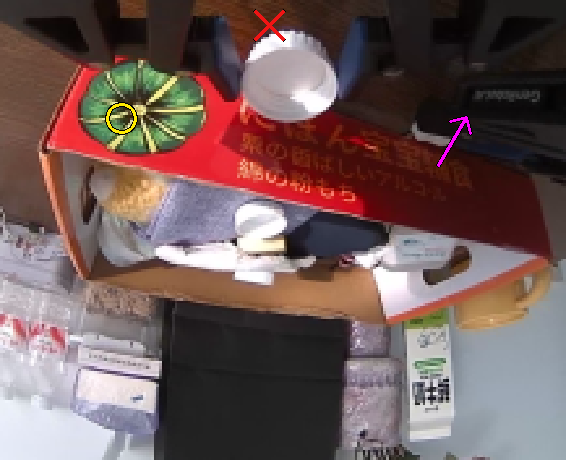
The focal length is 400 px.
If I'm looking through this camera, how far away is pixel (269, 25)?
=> 6.6 inches
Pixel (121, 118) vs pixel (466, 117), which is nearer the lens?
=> pixel (466, 117)
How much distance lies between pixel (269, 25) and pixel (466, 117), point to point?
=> 3.9 inches
